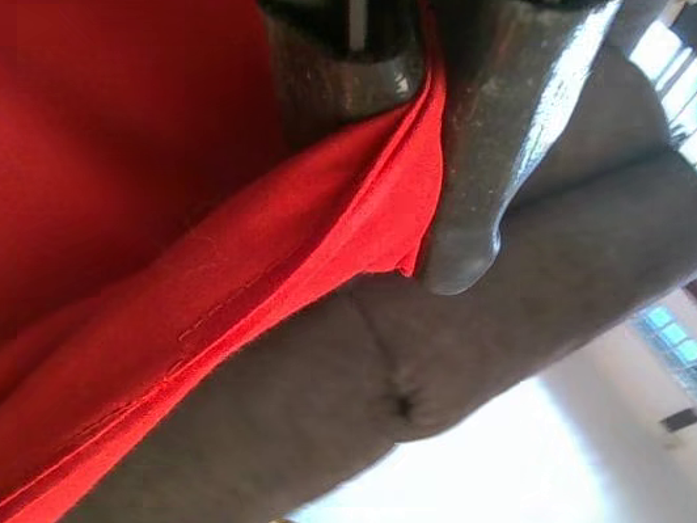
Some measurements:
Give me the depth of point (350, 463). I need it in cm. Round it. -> 62 centimetres.
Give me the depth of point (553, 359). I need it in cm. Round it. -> 76 centimetres.
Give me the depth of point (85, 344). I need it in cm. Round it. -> 6 centimetres.
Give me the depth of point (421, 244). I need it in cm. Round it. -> 8 centimetres.
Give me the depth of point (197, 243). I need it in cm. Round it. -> 6 centimetres.
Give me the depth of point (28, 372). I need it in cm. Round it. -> 7 centimetres.
